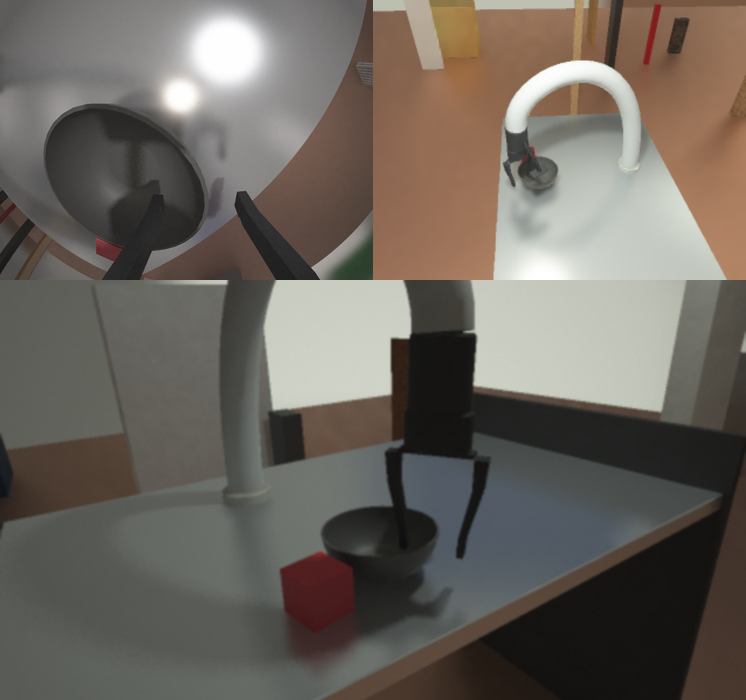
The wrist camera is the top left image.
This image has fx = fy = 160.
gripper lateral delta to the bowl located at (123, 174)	8 centimetres to the left
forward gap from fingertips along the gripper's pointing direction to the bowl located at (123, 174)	4 centimetres
